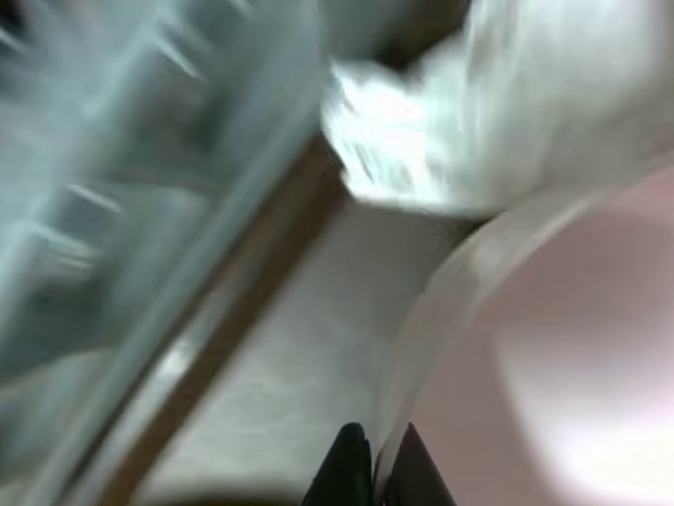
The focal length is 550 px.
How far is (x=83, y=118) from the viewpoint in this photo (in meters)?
0.15

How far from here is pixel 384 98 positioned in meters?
0.13

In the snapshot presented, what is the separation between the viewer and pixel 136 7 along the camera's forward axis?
0.485ft

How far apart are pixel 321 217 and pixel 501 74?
60 mm

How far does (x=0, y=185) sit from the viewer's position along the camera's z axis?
0.515 ft

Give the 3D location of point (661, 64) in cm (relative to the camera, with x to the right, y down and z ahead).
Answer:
(7.6, -4.4, 12.3)

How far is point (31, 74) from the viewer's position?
15.1 centimetres

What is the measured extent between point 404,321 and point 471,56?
0.07m

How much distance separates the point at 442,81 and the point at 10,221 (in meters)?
0.12

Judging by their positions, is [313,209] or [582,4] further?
[313,209]

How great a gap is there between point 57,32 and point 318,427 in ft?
0.43

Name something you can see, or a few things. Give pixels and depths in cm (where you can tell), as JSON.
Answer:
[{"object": "crumpled white napkin", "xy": [506, 88], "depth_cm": 12.7}, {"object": "pinkish-white bowl", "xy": [641, 357]}]

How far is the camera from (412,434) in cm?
8.6

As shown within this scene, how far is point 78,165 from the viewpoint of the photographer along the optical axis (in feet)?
0.51

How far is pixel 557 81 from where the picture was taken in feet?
0.42

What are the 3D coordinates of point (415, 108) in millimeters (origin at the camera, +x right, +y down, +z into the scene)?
(18, -33, 126)

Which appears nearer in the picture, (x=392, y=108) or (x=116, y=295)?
(x=392, y=108)
